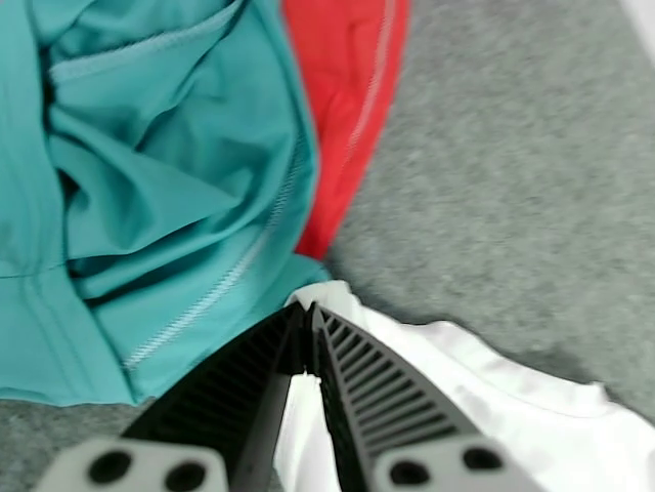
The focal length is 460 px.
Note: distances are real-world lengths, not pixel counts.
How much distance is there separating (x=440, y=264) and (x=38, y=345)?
18.5cm

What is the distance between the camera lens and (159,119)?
0.583 ft

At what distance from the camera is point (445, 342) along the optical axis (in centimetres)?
23.5

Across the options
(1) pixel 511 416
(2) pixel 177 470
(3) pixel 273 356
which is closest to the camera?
(2) pixel 177 470

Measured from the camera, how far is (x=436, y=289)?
0.805ft

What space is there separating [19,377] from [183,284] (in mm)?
66

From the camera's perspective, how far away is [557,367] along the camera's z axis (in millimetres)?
261

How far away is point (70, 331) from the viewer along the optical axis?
162 millimetres

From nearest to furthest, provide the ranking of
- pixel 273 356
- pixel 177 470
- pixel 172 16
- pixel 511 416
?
pixel 177 470 < pixel 273 356 < pixel 172 16 < pixel 511 416

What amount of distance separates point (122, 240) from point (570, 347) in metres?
0.243

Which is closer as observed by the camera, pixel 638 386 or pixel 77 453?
pixel 77 453

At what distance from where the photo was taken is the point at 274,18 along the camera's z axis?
0.192 m

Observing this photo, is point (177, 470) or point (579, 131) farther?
point (579, 131)

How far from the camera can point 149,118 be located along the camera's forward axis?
6.81 inches

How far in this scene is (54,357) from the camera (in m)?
0.164

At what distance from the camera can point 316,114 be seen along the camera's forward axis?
222mm

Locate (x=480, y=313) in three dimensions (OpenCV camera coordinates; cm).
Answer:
(8.6, 3.8, 25.2)

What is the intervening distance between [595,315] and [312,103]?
0.668 feet

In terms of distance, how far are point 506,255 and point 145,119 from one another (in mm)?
196

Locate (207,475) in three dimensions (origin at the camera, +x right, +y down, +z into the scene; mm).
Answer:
(-17, 35, 71)

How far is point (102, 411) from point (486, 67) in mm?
266

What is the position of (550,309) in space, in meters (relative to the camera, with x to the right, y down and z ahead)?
(0.130, 0.038, 0.264)

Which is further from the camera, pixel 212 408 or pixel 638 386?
pixel 638 386
